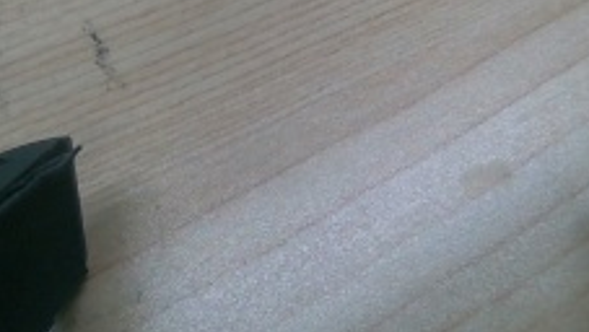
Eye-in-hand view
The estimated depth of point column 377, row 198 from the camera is 102 mm.
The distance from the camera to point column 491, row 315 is 94 mm.
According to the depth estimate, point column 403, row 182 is 103 mm from the camera.
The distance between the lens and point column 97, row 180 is 104 mm.
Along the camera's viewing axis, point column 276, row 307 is 95 mm out.
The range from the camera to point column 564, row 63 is 112 mm.
